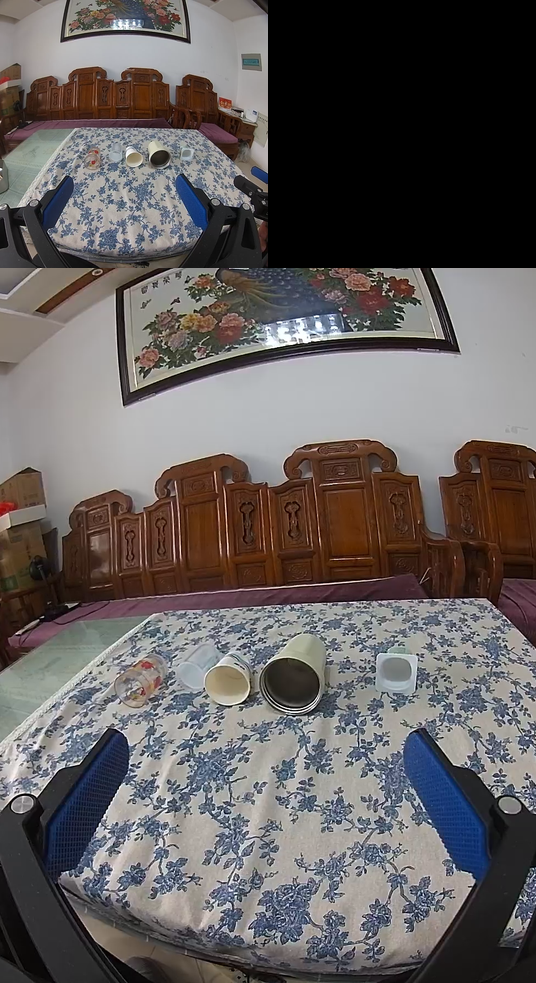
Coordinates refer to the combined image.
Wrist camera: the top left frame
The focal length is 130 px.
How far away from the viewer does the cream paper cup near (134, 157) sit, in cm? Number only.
52.2
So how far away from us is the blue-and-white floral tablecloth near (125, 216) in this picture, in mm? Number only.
306
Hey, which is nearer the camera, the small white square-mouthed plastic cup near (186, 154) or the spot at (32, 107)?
small white square-mouthed plastic cup near (186, 154)
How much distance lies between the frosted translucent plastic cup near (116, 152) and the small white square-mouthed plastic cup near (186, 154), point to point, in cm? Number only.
33.7
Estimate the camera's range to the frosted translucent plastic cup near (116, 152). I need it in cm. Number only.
54.5
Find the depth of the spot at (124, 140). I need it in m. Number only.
0.759
